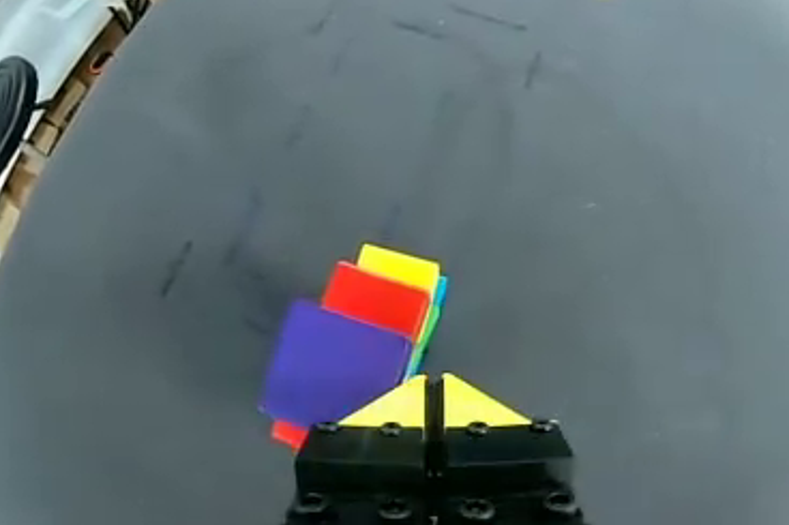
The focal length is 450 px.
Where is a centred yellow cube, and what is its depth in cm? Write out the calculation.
Pixel: (395, 262)
Opposite edges: (360, 252), (438, 281)
Size in pixels = sqrt((438 - 360)^2 + (281 - 252)^2) = 83 px
Physical size ≈ 3.2 cm
Depth = focal length * physical size / size in pixels = 450 * 3.2 / 83 = 17.3 cm
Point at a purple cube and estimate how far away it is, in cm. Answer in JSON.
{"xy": [333, 365], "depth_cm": 12.7}
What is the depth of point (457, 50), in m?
0.312
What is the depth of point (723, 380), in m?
0.234
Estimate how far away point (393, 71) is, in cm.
30.5
